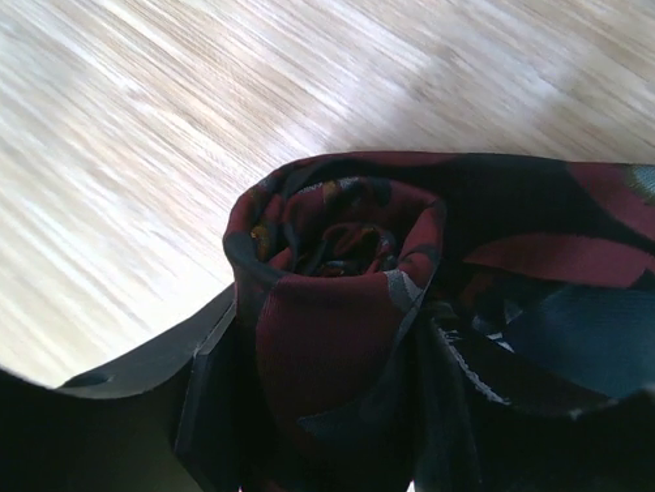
> farther from camera: pixel 321,221 or pixel 168,354?
pixel 321,221
> From the camera, how far is pixel 525,34?
124 mm
> I'm trying to figure out if pixel 299,397 or pixel 593,287 is closer to the camera. Which?
pixel 299,397
